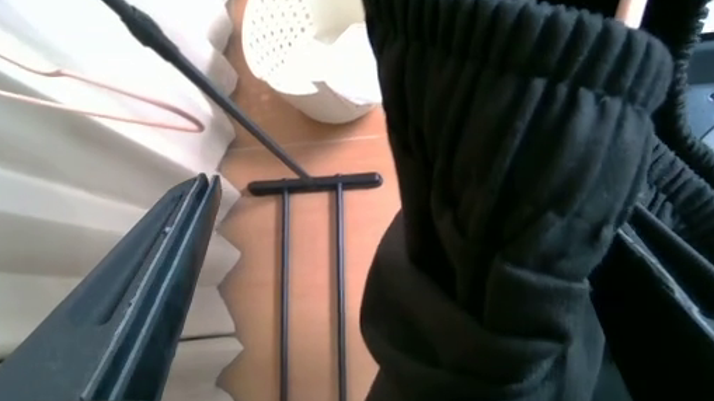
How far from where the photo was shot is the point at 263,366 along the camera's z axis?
49.93 inches

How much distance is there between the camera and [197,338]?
1090 millimetres

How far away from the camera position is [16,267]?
26.73 inches

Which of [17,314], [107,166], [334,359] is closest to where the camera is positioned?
[17,314]

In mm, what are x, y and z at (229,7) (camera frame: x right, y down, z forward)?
(-436, -659, 1551)

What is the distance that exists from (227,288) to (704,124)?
1.236m

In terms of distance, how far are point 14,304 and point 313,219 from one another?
0.787m

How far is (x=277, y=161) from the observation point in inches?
55.51

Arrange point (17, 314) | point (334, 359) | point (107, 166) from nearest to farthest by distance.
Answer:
point (17, 314)
point (107, 166)
point (334, 359)

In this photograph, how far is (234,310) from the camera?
1.330 metres

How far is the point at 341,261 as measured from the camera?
128.1 cm

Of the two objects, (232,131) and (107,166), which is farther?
(232,131)

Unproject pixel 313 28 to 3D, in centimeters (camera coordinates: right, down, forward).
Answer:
(-13.4, -53.0, 140.6)

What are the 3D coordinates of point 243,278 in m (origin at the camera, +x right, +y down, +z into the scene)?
(-0.339, 0.233, 1.349)

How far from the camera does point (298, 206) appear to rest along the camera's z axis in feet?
4.469

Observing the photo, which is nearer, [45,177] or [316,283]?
[45,177]

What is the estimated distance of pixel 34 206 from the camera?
711 mm

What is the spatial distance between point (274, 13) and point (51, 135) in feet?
2.371

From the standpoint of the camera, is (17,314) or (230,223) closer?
(17,314)

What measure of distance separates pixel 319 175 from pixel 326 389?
0.603 metres

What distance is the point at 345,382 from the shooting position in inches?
47.25

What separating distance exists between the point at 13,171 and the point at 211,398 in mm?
716

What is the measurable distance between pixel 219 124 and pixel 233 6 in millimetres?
482
